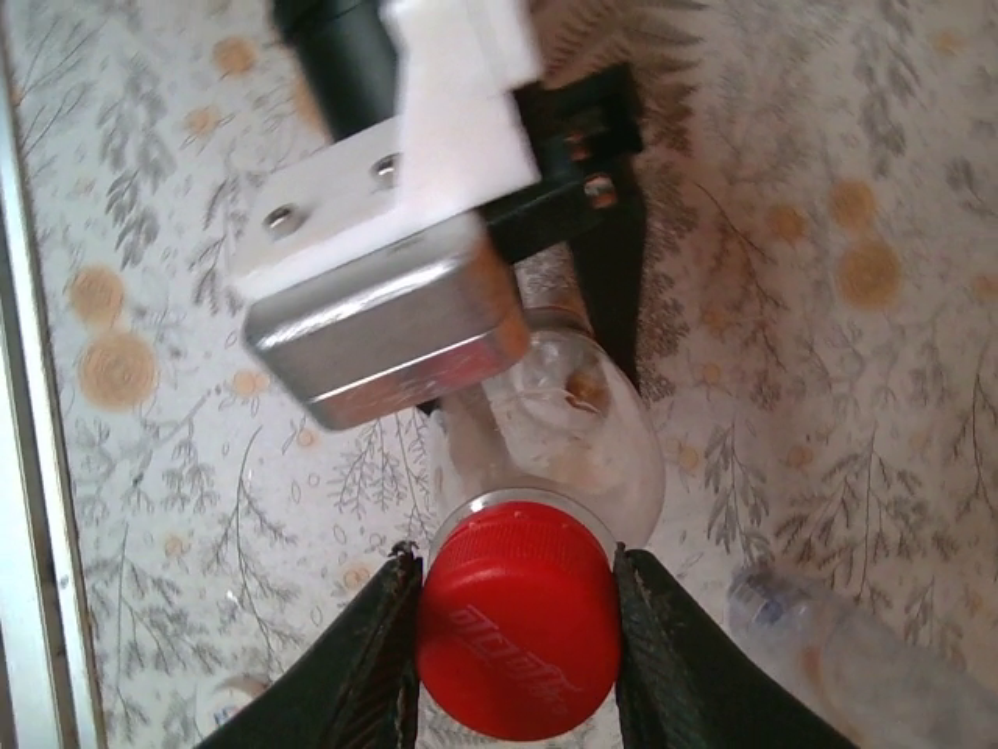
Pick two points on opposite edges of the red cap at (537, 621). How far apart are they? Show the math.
Actual size: about 2.8 cm
Edge pixels: (418, 621), (618, 621)
Size in pixels = 618 - 418 = 200 px
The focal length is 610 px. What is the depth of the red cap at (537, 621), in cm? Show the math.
Distance from the camera = focal length * actual size / size in pixels = 610 * 2.8 / 200 = 8.5 cm
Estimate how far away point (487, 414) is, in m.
0.14
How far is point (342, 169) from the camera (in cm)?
10.5
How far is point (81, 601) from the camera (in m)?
0.31
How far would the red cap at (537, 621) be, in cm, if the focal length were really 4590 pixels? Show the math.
Distance from the camera = focal length * actual size / size in pixels = 4590 * 2.8 / 200 = 64.3 cm
